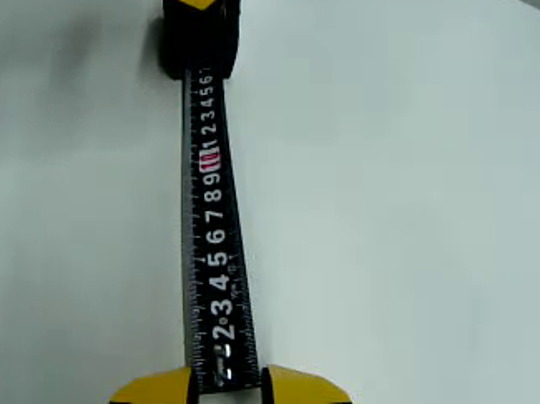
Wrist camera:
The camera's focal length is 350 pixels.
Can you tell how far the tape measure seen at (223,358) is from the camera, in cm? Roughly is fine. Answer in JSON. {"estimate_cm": 12}
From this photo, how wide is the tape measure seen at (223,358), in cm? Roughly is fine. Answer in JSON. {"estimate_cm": 2}
